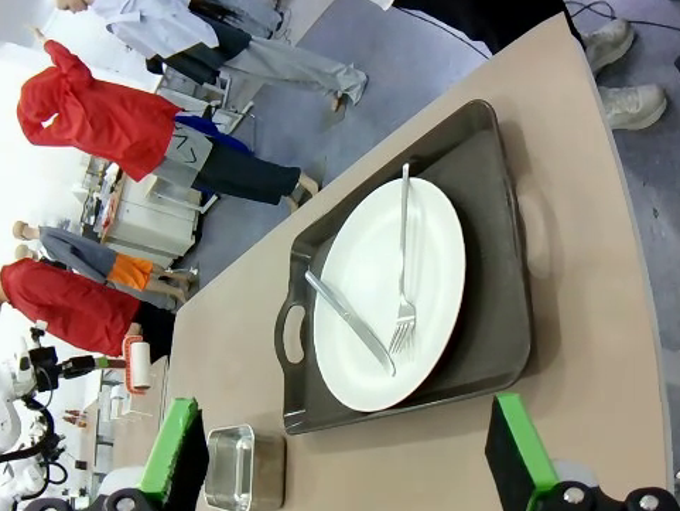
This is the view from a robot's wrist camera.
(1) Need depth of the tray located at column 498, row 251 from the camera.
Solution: approximately 44.8 centimeters
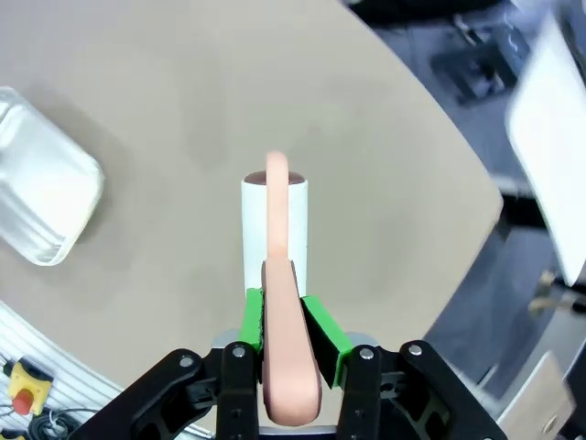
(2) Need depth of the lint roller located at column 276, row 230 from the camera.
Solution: approximately 17.5 centimeters
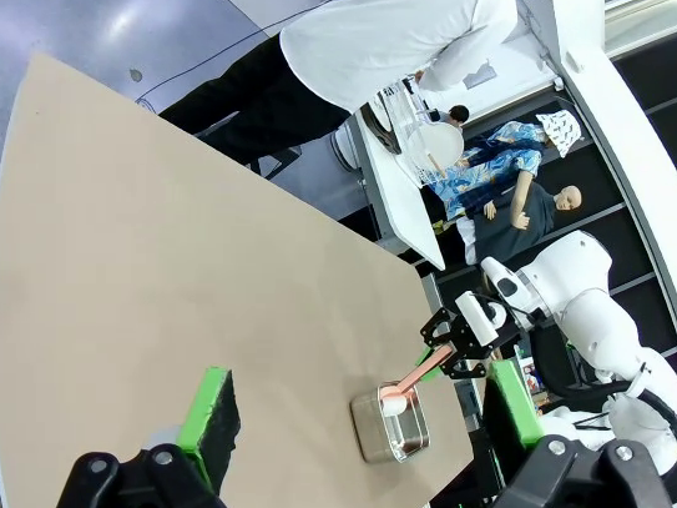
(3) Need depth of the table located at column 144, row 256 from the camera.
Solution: approximately 42.8 centimeters
